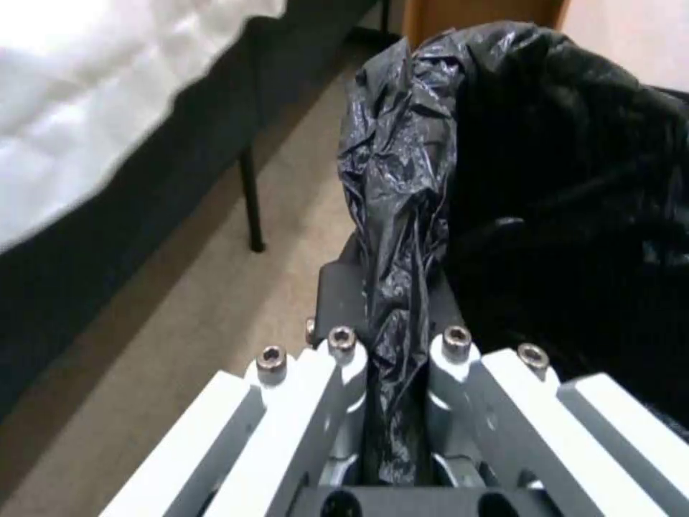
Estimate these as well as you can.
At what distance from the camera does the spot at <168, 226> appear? 40.3 centimetres from the camera.
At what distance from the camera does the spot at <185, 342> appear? 55.2 centimetres from the camera.
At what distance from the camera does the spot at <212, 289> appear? 61.8 centimetres from the camera.
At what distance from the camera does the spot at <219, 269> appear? 64.6 centimetres from the camera.
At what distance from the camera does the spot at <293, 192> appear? 79.5 centimetres from the camera.
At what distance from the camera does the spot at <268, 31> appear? 51.1 centimetres from the camera.
